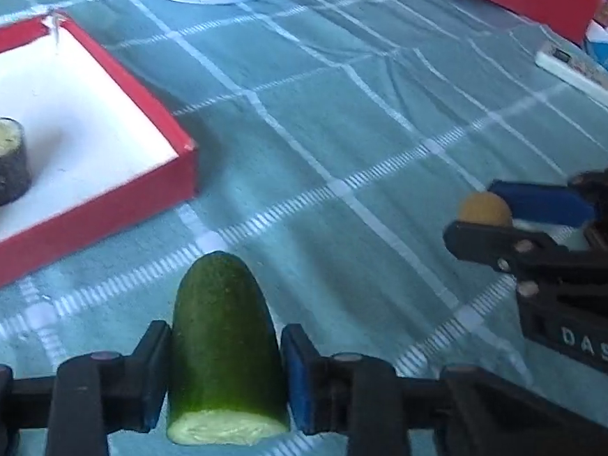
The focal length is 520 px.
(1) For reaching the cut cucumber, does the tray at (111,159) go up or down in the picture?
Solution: Down.
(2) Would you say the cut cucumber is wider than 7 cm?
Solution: No.
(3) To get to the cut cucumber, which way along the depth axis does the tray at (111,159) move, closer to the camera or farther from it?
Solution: Closer.
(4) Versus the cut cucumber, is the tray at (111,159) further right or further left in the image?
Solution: Left.
